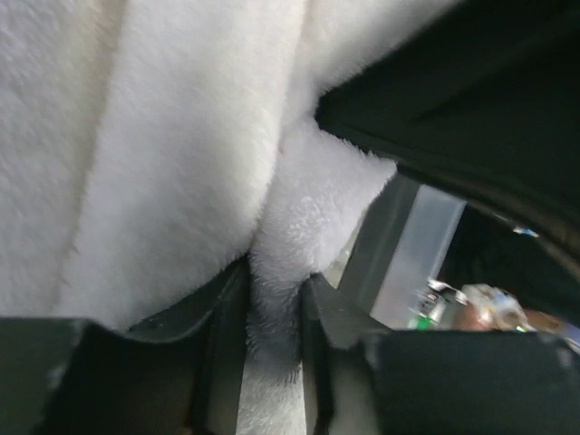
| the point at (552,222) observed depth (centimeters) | 8.5 |
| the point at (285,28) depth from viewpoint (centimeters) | 10.4 |
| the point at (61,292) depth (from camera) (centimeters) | 10.2 |
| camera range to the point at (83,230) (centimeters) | 10.0 |
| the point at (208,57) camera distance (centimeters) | 9.8 |
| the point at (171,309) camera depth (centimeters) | 8.8 |
